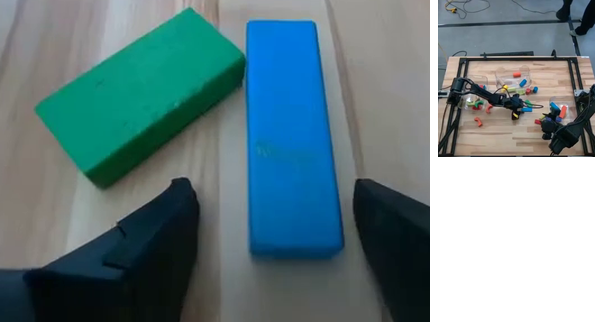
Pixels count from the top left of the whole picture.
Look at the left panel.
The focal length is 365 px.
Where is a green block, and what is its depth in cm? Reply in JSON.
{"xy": [143, 92], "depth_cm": 10.1}
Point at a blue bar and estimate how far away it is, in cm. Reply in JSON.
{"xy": [293, 137], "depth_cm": 9.7}
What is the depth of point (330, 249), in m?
0.087
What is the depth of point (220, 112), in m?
0.116
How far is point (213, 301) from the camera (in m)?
0.093
